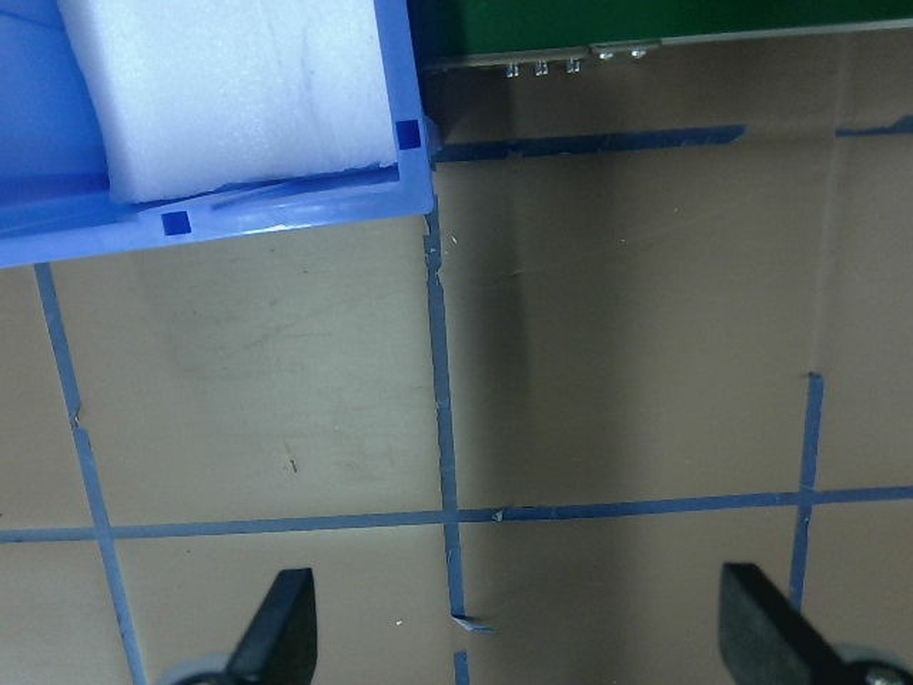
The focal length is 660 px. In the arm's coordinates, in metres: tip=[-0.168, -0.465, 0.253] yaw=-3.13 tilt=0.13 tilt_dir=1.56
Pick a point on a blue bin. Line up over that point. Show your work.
Blue bin: at (59, 213)
Where the gripper would land: (483, 335)
Error right in the picture ≈ -0.208 m
Error up in the picture ≈ 0.083 m
Picture right, in the arm's axes = (cos(yaw), sin(yaw)) = (cos(-3.13), sin(-3.13)) = (-1.000, -0.012)
Picture up, in the arm's axes = (-sin(yaw), cos(yaw)) = (0.012, -1.000)
Move = error right · picture right + error up · picture up = -0.208 · (-1.000, -0.012) + 0.083 · (0.012, -1.000) = (0.209, -0.081) m
Goal = tip + move = (-0.168, -0.465) + (0.209, -0.081) = (0.041, -0.546) m
Distance to move = √(0.209² + (-0.081)²) = 0.224 m
Already lined up (within 0.02 m)? 0.224 ≥ 0.02, so no
